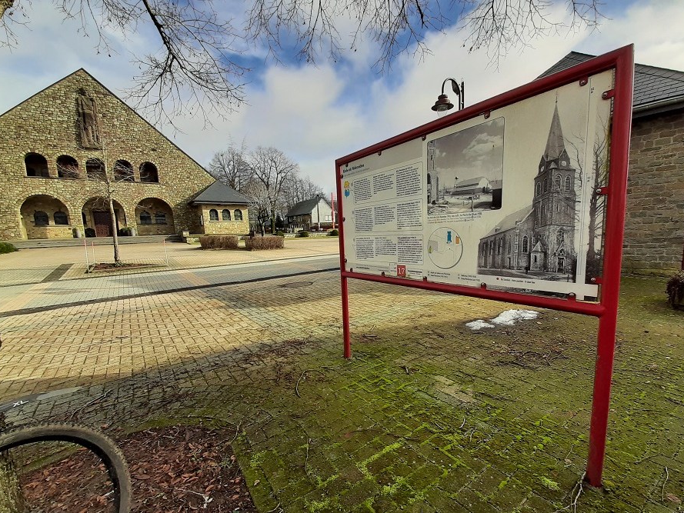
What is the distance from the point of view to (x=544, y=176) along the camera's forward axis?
1.63 m

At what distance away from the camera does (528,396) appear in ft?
8.56

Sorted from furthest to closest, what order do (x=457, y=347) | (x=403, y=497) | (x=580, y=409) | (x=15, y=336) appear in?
1. (x=15, y=336)
2. (x=457, y=347)
3. (x=580, y=409)
4. (x=403, y=497)

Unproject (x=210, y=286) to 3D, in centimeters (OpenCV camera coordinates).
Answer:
(-386, 88, 900)

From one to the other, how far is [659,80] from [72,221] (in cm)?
4057

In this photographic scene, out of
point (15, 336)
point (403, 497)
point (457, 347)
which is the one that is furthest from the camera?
point (15, 336)

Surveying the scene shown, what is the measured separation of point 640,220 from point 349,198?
27.7 ft

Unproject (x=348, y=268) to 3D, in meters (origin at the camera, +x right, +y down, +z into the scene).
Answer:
(0.08, 0.14, 3.60)

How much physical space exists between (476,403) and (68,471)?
3.03 meters

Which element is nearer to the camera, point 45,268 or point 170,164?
point 45,268

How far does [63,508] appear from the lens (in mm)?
1737

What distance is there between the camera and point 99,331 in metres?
5.16

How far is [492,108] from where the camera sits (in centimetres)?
188

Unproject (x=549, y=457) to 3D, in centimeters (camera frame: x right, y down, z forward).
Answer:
(137, 132, 192)

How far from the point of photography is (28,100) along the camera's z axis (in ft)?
91.6

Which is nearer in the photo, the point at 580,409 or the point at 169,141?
the point at 580,409

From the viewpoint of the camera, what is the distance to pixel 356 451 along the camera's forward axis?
2072mm

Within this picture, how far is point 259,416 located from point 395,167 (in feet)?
8.17

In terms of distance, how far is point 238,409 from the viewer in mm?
2686

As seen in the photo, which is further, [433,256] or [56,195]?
[56,195]

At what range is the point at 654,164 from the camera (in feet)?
23.3

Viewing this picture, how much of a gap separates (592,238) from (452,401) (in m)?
1.80

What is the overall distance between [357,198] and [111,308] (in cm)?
655
